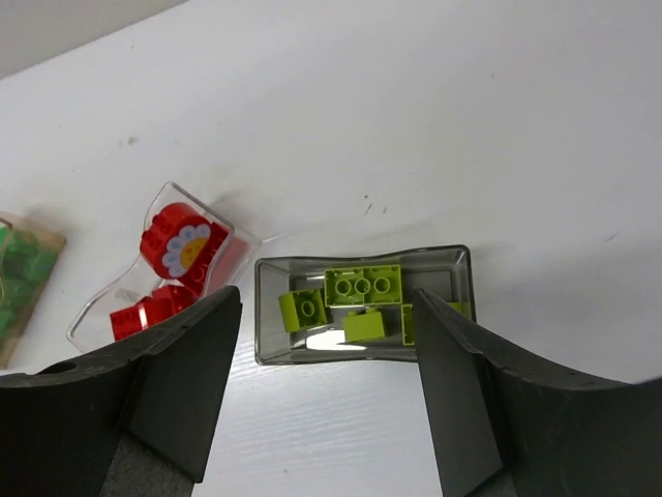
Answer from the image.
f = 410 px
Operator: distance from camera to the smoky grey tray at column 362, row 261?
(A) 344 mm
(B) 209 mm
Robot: A
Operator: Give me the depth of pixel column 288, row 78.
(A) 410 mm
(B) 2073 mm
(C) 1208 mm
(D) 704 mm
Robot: A
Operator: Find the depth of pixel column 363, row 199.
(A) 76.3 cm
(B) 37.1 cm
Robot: B
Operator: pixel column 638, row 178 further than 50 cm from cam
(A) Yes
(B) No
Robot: B
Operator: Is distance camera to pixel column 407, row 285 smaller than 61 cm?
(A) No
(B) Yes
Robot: B
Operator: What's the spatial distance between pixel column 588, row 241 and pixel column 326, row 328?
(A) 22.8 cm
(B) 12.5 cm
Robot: A
